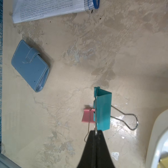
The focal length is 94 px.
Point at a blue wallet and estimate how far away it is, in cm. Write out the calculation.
Pixel: (30, 65)
Opposite edges: (16, 48), (45, 82)
Apparent span = sqrt((45 - 16)**2 + (82 - 48)**2) = 45 px
Actual span ~ 10.0 cm
Depth = focal length * actual span / apparent span = 94 * 10.0 / 45 = 20.9 cm
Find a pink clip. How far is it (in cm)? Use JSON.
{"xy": [87, 116], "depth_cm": 18.7}
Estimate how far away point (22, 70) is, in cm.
22.0
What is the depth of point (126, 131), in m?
0.175
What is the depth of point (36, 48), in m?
0.225
